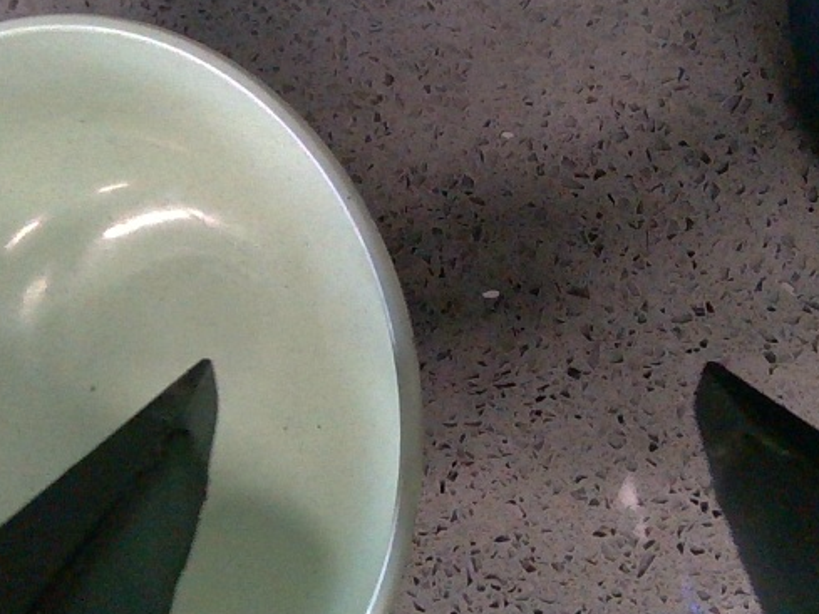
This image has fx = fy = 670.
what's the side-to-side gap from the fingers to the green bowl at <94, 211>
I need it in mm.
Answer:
left 74
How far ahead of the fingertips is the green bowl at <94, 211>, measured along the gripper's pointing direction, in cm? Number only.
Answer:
5.6
